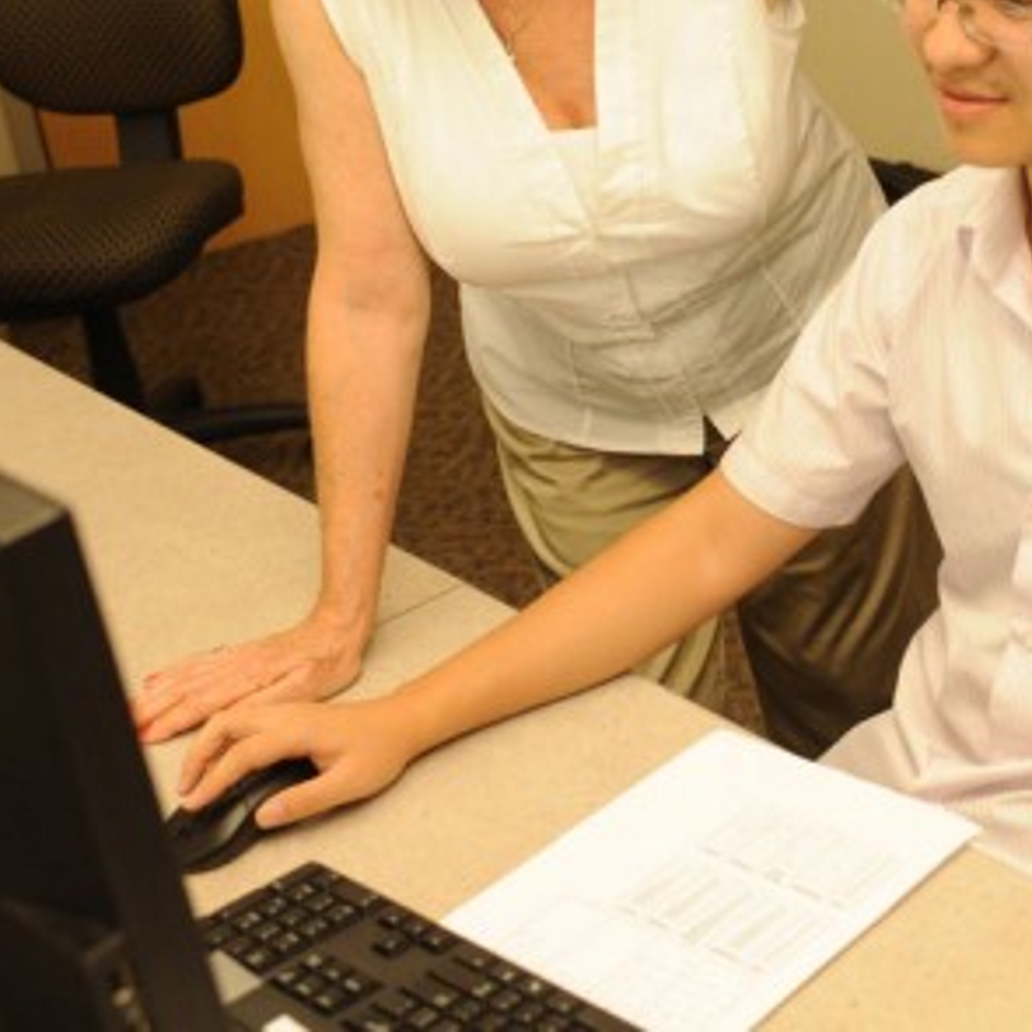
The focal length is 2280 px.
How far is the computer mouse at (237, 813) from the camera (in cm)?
137.4
